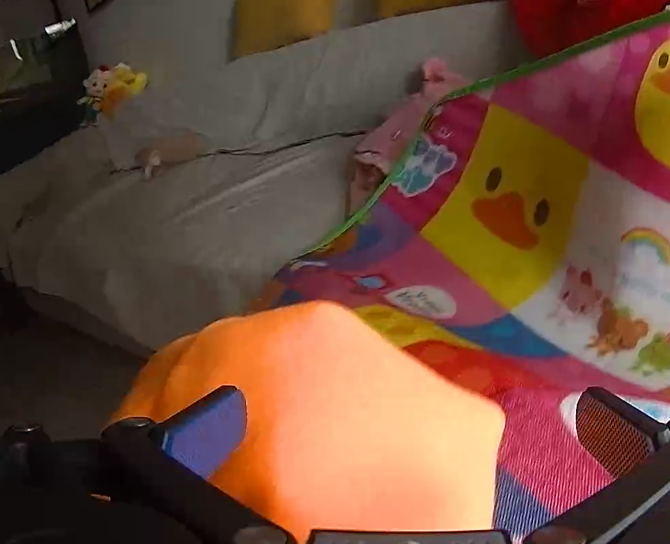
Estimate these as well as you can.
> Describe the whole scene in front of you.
An orange cloth is right in front of my gripper, next to a colourful patchwork-style sheet printed with cartoon animals. Behind them is a pale grey sofa with a small toy figure, a pink item and yellow cushions on it. The light falls mostly on the orange cloth, and the left side of the room is dim.
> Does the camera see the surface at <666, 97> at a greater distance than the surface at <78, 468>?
yes
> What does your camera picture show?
It shows an orange cloth and a bright cartoon-print sheet in front of a grey sofa, with my gripper's fingers at the bottom.
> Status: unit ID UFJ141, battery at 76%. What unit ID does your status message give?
UFJ141
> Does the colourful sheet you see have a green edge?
Yes, its upper border is green.
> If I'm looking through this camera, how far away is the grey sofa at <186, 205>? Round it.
Its depth is about 115 centimeters.
